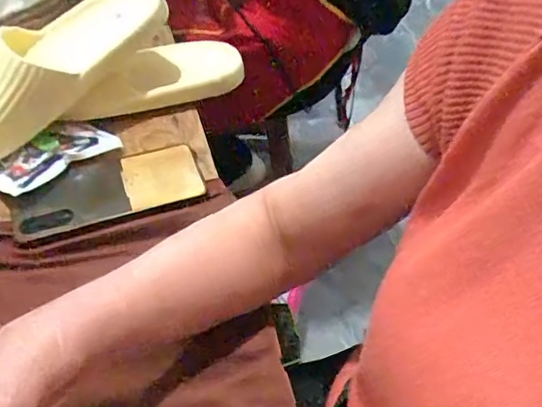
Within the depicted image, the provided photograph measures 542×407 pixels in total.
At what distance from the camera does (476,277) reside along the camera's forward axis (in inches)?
9.31

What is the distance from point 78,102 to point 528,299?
1.359 ft

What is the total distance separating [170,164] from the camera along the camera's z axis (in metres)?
0.497

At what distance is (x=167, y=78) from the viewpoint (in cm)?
56.3

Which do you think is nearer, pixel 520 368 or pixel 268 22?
pixel 520 368

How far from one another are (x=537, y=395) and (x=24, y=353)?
0.770 ft

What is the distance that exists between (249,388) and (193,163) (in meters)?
0.209

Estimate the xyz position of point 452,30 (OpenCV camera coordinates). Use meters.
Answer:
(0.088, -0.084, 0.263)

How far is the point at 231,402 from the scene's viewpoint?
37.1 cm

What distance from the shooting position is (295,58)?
0.778 meters

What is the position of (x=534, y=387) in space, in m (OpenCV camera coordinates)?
(0.098, 0.069, 0.205)

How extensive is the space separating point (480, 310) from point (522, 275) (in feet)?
0.075

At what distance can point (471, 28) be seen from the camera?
0.254 m

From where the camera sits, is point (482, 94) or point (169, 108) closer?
point (482, 94)

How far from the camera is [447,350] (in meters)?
0.238

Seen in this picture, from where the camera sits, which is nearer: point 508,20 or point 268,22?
point 508,20

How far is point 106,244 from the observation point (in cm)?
44.4

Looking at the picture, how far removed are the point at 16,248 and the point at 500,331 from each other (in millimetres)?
371

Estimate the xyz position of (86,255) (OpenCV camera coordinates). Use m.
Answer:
(-0.151, 0.042, 0.442)

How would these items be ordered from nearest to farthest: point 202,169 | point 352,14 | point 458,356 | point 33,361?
point 458,356, point 33,361, point 202,169, point 352,14

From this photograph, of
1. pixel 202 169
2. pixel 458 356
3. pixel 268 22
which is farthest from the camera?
pixel 268 22

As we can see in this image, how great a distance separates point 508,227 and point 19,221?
0.377 m

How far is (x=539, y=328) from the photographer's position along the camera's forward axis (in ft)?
0.688
